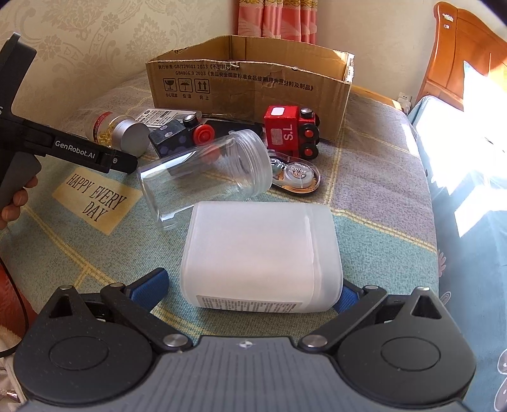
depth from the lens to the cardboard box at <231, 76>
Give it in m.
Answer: 0.225
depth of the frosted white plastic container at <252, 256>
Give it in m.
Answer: 0.109
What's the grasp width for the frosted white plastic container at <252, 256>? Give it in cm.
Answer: 7.6
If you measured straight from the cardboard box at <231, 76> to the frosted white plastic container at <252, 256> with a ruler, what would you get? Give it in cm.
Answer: 20.9
